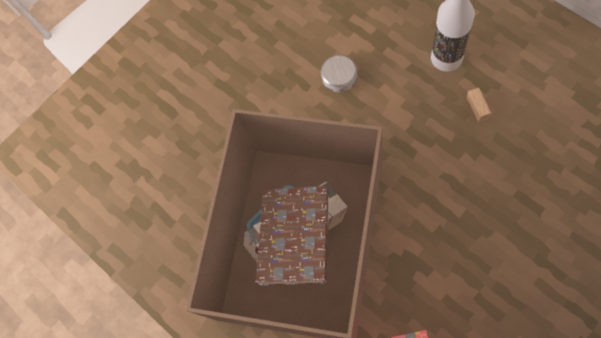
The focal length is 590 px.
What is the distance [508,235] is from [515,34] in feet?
1.630

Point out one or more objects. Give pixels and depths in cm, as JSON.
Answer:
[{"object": "block", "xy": [478, 104], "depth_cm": 132.9}, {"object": "bottle", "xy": [453, 27], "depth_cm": 122.5}, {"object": "can", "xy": [338, 73], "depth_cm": 139.5}, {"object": "book", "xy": [293, 236], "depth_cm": 113.9}]

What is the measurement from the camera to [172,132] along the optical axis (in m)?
1.439

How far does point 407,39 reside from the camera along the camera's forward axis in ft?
4.729

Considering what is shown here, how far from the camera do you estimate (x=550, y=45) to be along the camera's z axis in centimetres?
138.8

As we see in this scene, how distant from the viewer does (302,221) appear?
115.0 centimetres

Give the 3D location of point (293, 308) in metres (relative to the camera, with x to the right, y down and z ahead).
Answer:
(-0.015, 0.299, 1.263)

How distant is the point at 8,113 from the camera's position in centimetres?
262.4

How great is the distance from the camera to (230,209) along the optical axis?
1244 mm

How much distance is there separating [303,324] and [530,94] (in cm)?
73.6

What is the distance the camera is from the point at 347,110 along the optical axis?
1.400m

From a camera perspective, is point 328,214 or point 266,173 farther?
point 266,173

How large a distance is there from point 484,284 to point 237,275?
0.530 m

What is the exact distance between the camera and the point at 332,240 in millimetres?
1300

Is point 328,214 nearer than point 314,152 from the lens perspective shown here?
Yes

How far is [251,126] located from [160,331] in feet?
4.176

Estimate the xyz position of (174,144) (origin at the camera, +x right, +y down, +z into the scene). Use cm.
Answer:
(-30.0, -5.8, 142.8)
